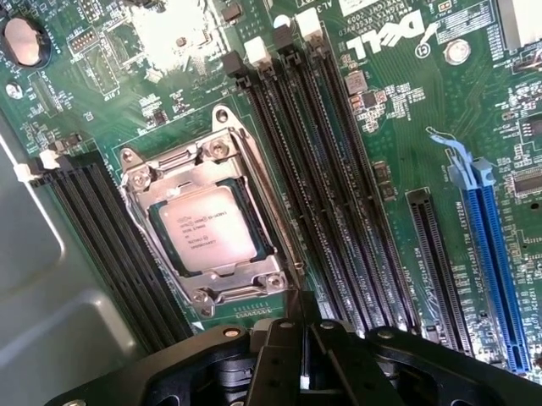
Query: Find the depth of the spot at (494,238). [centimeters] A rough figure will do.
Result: 12 centimeters, roughly.
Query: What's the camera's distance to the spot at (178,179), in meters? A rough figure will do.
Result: 0.16 meters or so.
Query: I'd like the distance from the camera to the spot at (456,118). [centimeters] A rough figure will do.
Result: It's about 12 centimeters away.
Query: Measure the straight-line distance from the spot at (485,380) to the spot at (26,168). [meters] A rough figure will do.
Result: Roughly 0.20 meters.
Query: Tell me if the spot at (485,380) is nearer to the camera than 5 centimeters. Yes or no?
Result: no
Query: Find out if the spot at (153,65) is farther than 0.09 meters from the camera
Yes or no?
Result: yes
